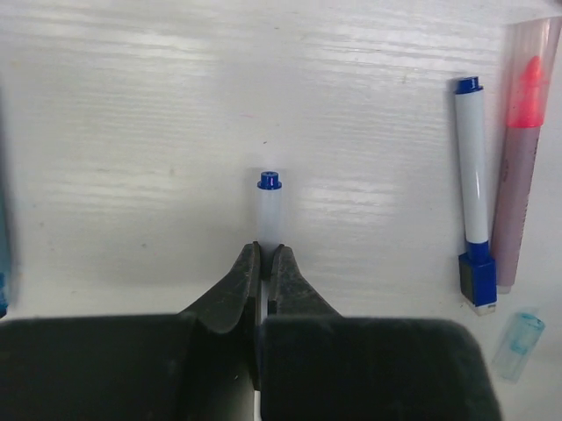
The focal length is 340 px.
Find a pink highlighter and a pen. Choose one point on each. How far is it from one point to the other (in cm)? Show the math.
Pink highlighter: pixel (536, 44), depth ≈ 12.8 cm
Pen: pixel (477, 267), depth ≈ 15.5 cm
Offset in the image plane ≈ 8.8 cm
Depth offset = 15.5 − 12.8 = 2.7 cm
Straight-line distance = √(offset in the image plane² + depth offset²) = √(8.8² + 2.7²) = 9.2 cm
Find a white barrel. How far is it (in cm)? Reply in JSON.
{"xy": [469, 100], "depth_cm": 13.3}
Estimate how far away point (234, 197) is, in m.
0.15
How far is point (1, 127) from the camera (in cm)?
12.9
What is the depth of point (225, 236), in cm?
15.3
